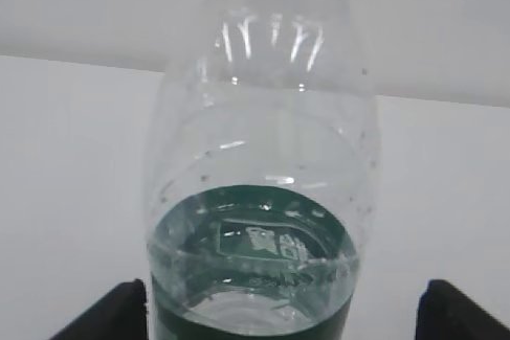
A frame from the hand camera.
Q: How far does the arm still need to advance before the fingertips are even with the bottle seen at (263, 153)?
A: About 21.1 cm.
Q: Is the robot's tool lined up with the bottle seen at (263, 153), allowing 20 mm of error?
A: Nope.
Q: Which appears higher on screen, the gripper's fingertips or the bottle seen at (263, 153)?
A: The bottle seen at (263, 153).
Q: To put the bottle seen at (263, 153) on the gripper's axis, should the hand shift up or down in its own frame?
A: Down.
